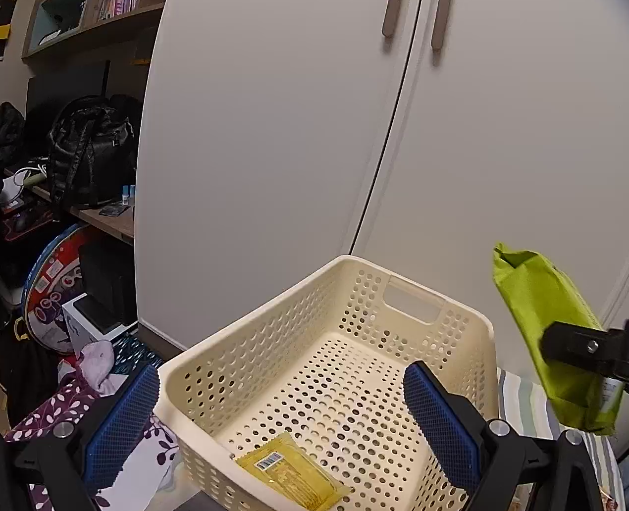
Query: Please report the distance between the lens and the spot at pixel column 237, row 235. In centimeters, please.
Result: 47.7 cm
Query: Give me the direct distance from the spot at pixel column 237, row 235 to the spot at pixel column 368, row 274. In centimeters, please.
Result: 23.3 cm
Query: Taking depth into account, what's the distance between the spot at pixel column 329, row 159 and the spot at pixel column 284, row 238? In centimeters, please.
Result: 13.5 cm
